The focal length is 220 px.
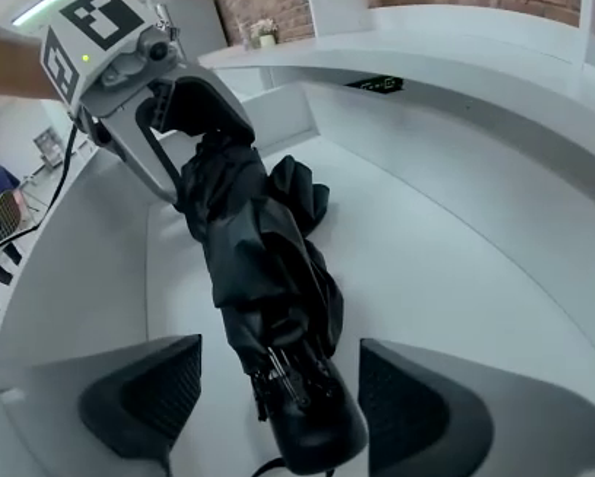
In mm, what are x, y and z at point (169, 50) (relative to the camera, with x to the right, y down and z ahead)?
(-116, -178, 150)

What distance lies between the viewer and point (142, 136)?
5.61 inches

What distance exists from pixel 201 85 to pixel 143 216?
0.658 ft

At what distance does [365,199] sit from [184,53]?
8.967ft

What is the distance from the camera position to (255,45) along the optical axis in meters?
1.33

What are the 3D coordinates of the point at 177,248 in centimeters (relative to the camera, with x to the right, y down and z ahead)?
(-13.8, 1.2, 23.5)

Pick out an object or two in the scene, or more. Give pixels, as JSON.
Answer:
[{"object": "glossy handle", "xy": [315, 423]}]

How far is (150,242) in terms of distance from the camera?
0.827 feet

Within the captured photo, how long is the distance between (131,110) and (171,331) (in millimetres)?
198

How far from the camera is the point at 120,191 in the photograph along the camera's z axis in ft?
0.79

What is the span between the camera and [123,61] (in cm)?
12.7

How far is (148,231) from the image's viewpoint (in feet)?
0.88

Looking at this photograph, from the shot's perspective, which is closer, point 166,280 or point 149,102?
point 149,102

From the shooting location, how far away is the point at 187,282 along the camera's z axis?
0.20 metres

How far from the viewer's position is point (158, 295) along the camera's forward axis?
0.656 feet

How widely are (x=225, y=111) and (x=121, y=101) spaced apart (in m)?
0.10
